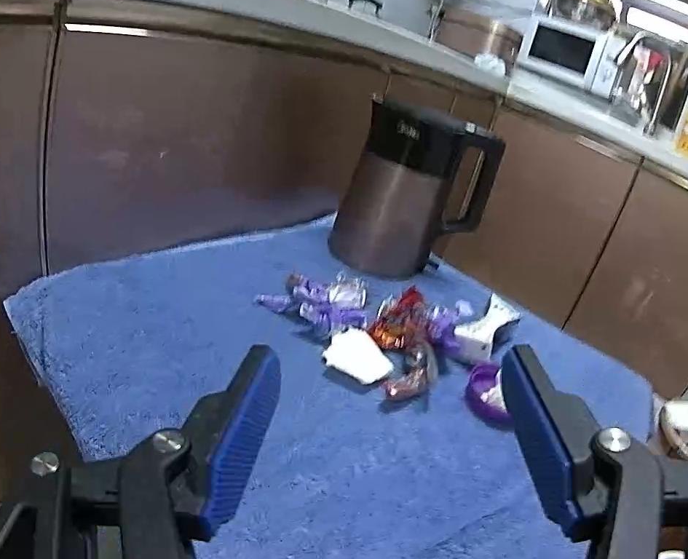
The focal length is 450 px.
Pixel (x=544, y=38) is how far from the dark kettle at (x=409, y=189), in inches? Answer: 55.2
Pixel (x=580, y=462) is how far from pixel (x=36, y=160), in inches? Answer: 18.8
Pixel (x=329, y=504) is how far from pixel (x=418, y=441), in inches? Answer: 4.5
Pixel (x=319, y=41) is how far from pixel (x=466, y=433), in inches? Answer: 20.8
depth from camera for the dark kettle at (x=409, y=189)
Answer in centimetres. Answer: 59.0
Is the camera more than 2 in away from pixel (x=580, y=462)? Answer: Yes
